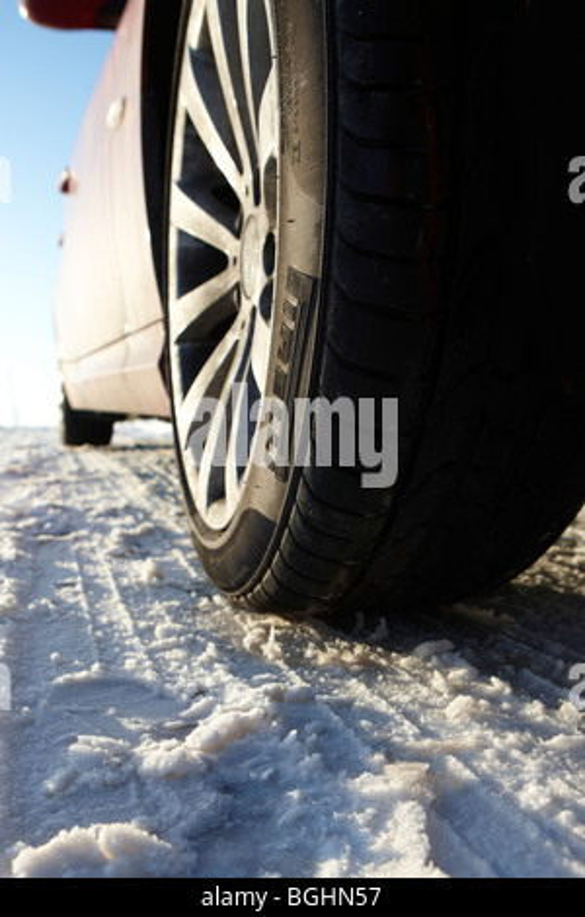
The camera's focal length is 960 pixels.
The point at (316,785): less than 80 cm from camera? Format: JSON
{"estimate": true}

